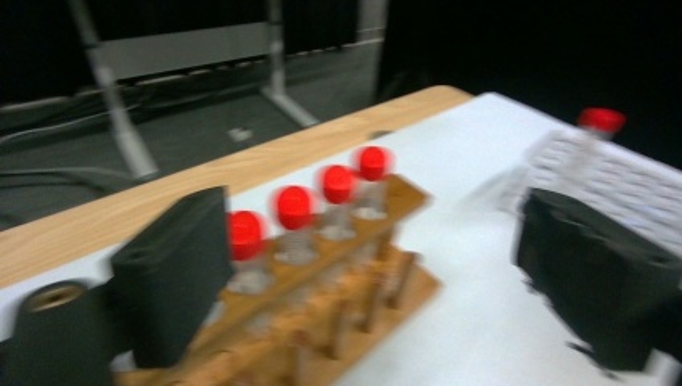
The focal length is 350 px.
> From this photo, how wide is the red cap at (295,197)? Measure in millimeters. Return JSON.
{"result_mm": 16}
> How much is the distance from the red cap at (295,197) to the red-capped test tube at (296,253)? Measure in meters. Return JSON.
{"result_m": 0.035}
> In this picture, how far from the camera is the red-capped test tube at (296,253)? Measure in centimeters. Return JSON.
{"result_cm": 18.7}
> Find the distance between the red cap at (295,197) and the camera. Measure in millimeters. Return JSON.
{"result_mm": 168}
